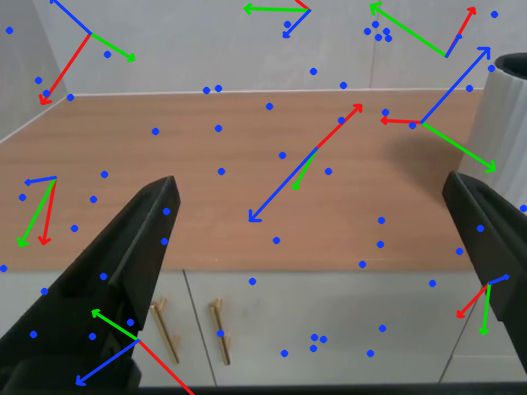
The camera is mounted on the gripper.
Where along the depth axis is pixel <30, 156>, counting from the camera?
24.6 in
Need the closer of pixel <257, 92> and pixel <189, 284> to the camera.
Pixel <189, 284>
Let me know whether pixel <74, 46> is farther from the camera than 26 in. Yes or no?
Yes
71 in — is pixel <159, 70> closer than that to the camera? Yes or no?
Yes
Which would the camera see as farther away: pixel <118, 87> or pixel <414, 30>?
Pixel <118, 87>
